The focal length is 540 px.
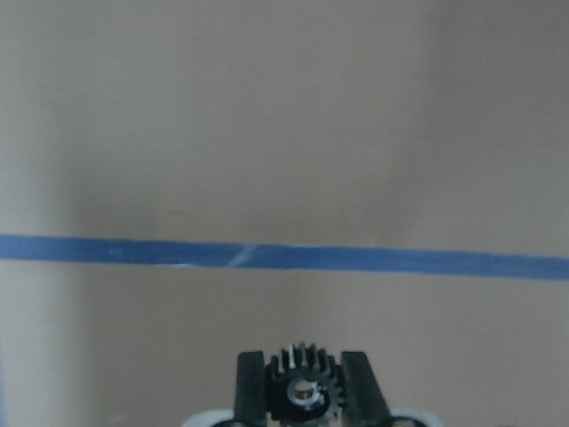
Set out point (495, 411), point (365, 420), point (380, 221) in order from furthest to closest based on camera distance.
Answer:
point (495, 411), point (380, 221), point (365, 420)

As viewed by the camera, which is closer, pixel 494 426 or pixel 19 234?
pixel 19 234

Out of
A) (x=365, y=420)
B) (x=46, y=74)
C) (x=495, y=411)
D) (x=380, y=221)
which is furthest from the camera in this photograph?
(x=495, y=411)

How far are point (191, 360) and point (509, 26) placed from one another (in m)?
0.17

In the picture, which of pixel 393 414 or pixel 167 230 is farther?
pixel 167 230

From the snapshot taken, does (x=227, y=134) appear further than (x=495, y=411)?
No

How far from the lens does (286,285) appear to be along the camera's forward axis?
0.705 ft

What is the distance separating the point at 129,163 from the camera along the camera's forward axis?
0.649 ft

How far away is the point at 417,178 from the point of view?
0.21 meters

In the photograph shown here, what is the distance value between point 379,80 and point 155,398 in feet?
0.51

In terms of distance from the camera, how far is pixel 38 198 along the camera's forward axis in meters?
0.20

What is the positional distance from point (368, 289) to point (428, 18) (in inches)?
4.08

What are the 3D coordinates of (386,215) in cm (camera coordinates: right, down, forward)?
(3.9, 0.1, 20.9)

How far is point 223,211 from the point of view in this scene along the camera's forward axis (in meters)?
0.20

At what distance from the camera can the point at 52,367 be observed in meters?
0.22

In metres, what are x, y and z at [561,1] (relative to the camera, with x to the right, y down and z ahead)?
(0.097, -0.075, 0.191)

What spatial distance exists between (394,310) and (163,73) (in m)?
0.13

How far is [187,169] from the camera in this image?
200mm

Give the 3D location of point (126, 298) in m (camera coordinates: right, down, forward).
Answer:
(-0.062, 0.033, 0.212)

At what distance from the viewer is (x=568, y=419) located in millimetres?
240

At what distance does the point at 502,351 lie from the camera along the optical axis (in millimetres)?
229
